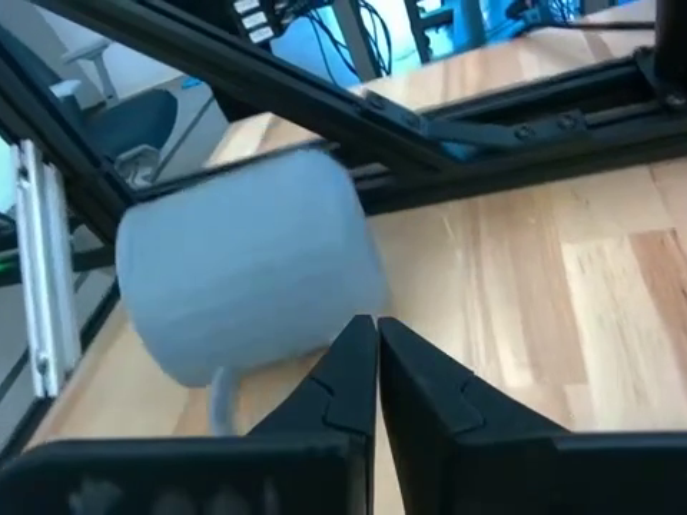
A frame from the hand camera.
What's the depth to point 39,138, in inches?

10.6

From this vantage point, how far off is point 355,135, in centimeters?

23.4

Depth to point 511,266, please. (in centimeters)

20.8

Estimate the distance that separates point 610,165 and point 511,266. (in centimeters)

7.4

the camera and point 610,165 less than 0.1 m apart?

nope

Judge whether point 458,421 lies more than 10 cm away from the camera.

nope

